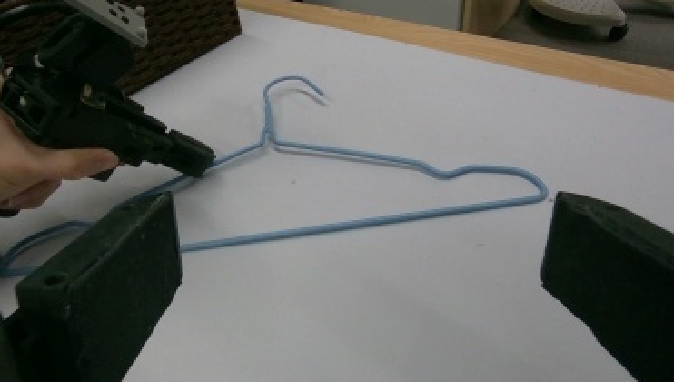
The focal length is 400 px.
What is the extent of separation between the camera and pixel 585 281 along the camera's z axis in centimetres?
8.3

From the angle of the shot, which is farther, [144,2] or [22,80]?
[144,2]

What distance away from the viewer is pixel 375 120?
355 millimetres

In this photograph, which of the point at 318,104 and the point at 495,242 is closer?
the point at 495,242

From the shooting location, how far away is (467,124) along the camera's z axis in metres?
0.34

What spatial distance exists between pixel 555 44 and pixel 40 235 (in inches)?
69.34

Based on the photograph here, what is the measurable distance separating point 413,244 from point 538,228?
0.08 metres

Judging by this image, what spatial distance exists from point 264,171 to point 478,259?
0.17 meters

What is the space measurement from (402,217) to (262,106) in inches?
7.87

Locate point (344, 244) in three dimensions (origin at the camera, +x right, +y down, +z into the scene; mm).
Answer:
(5, 35, 262)

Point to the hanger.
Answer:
(376, 224)

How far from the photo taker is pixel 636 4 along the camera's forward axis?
5.543 ft

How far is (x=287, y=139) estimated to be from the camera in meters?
0.35

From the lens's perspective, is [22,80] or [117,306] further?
[22,80]

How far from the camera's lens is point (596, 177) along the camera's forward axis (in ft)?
0.92

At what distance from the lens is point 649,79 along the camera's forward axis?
1.257 ft

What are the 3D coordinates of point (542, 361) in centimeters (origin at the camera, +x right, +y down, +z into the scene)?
(10.1, 8.4, 19.9)

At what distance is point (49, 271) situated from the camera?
0.06 meters
